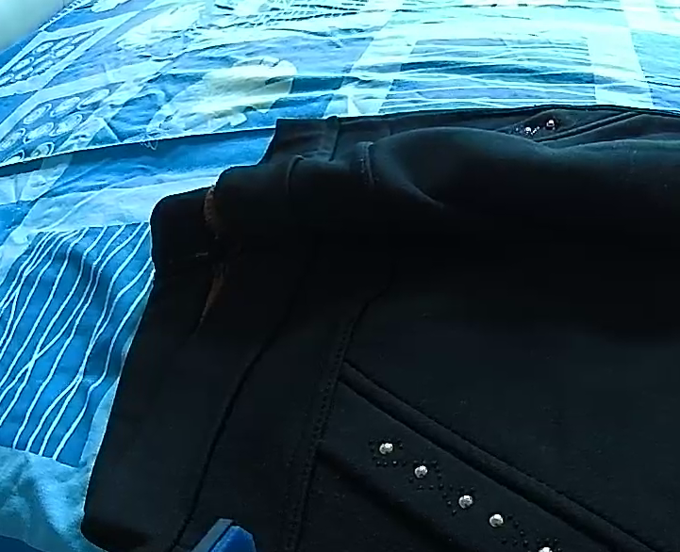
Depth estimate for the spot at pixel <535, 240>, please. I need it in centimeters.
23.2cm
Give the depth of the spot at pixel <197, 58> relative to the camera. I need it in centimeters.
55.3cm
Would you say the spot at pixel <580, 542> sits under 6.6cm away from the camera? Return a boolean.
false
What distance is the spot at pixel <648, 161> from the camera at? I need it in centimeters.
22.5cm
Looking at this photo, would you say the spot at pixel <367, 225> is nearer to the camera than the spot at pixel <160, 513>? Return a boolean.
false
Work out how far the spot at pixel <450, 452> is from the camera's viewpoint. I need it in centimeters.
18.3cm
